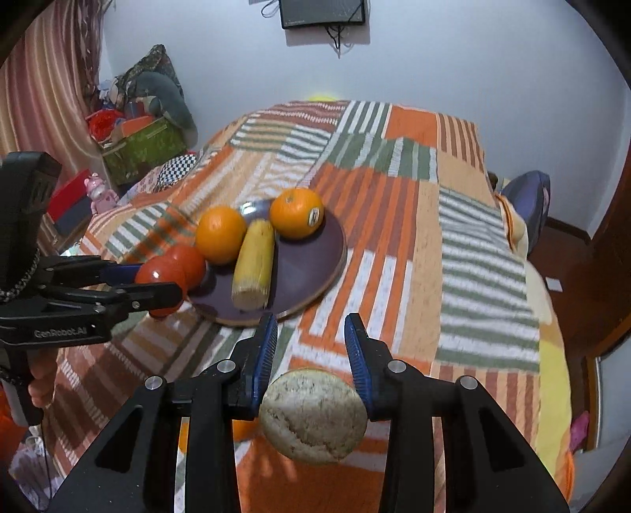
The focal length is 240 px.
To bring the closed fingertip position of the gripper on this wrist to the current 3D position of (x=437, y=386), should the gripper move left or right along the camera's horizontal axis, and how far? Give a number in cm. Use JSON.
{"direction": "right", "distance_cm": 4.3}

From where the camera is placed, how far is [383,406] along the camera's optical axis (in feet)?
0.21

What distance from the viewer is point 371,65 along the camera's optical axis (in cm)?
86.1

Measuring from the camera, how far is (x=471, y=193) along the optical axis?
0.34m

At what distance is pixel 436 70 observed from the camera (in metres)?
0.77

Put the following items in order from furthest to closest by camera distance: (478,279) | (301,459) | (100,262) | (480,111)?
1. (480,111)
2. (478,279)
3. (100,262)
4. (301,459)

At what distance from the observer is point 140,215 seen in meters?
0.36

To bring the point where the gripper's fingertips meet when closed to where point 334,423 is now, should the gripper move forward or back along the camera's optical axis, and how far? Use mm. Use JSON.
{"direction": "back", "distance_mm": 64}

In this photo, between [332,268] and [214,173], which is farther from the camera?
[214,173]

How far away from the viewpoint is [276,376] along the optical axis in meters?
0.18

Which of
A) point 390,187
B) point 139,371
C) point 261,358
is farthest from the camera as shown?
point 390,187

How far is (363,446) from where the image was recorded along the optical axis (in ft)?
0.42

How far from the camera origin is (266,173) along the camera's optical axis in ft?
1.34

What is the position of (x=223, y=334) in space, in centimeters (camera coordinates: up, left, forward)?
(-6.9, 8.1, 21.3)

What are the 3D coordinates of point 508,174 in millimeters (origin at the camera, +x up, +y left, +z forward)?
(508, -1161, 992)

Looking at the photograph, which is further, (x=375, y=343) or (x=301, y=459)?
(x=375, y=343)

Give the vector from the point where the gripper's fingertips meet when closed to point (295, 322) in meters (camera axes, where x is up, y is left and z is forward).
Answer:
(-0.018, 0.013, 0.083)

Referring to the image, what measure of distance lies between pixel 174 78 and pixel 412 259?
169.9cm

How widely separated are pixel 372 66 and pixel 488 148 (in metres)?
0.75

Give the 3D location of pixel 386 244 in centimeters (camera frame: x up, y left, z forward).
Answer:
(1.9, -8.8, 26.5)

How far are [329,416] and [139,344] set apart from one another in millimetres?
240

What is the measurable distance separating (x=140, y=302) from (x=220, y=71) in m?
1.50

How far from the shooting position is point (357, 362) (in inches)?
3.50

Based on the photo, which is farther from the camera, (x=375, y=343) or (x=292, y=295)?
(x=292, y=295)

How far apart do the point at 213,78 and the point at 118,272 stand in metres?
1.48

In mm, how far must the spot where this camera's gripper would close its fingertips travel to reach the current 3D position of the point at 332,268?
112

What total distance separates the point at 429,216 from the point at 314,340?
23.3 cm
